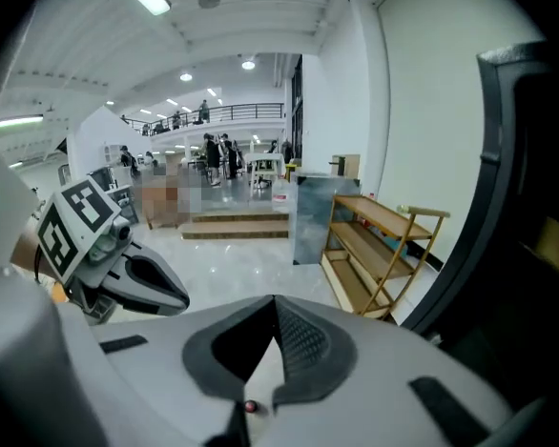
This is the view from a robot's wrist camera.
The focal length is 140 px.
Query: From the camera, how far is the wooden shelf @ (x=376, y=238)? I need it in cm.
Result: 94.4cm
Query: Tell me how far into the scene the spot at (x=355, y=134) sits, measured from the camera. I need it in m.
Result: 1.115m
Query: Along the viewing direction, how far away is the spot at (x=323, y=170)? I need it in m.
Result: 1.967m
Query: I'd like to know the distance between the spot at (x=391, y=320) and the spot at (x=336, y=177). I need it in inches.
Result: 43.1in
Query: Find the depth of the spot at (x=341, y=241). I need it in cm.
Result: 94.8cm
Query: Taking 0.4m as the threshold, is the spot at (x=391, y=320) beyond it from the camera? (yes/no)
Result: yes
